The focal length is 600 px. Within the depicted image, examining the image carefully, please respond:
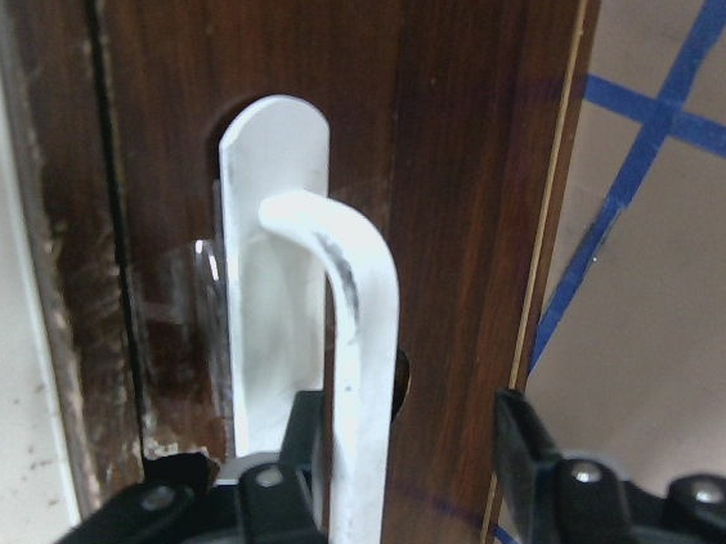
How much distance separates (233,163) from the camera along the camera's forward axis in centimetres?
12.1

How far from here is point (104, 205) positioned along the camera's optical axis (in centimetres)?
10.8

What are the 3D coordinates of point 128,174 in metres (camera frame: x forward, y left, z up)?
(0.109, 0.043, 0.018)

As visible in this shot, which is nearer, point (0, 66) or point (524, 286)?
point (0, 66)

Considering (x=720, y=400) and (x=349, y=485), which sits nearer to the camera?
(x=349, y=485)

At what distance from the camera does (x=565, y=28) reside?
0.690 ft

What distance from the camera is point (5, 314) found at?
4.24 inches

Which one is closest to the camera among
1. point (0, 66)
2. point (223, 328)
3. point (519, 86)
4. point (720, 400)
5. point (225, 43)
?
point (0, 66)

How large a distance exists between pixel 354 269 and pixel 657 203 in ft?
0.534

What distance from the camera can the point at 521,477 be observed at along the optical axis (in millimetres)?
129

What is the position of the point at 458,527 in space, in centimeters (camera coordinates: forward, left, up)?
(29.4, -4.7, -12.5)

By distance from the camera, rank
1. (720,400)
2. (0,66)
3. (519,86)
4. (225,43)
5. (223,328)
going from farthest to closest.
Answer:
(720,400) → (519,86) → (223,328) → (225,43) → (0,66)

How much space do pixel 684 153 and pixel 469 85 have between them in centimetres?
9.5

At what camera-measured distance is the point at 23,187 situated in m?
0.101

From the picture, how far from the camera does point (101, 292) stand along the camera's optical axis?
113mm

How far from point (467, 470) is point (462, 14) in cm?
19.9

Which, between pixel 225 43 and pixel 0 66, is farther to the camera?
pixel 225 43

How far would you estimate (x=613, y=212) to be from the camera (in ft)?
0.797

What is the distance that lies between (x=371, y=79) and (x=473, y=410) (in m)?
0.162

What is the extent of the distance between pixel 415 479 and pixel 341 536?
0.099 metres

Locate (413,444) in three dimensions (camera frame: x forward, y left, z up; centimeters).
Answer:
(23.2, -2.0, -6.6)

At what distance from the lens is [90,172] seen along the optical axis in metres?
0.104

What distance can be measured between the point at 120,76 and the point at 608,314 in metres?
0.218
